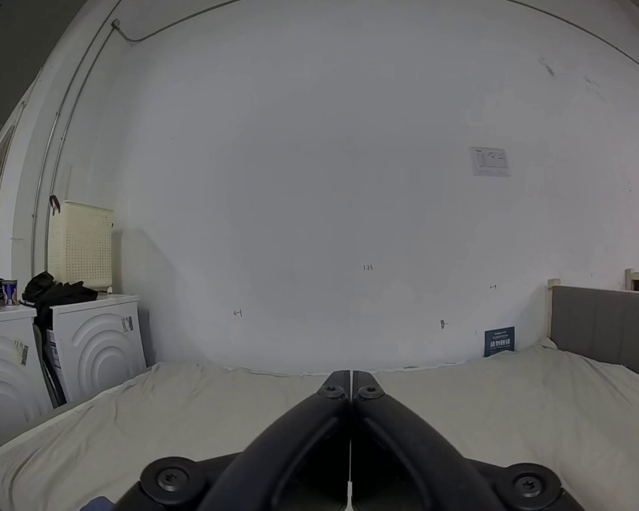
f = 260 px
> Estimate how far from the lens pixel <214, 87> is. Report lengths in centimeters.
Roughly 134 centimeters.
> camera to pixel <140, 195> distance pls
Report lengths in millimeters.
Close to 1394 millimeters.
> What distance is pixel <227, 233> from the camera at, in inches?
Close to 50 inches.
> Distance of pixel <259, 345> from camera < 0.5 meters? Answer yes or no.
No.
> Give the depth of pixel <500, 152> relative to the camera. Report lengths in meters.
Around 1.08 meters.
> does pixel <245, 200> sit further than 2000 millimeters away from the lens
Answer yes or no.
No.
